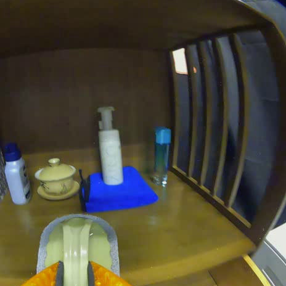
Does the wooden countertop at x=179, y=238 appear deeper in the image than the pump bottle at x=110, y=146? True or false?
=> False
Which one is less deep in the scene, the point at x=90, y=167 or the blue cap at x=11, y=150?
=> The blue cap at x=11, y=150
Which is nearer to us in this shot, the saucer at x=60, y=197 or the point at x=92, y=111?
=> The saucer at x=60, y=197
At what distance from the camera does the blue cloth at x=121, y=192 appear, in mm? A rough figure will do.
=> Around 370 millimetres
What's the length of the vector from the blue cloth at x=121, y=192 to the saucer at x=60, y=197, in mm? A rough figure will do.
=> Around 117 millimetres
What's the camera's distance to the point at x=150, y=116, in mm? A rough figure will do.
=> Around 506 millimetres
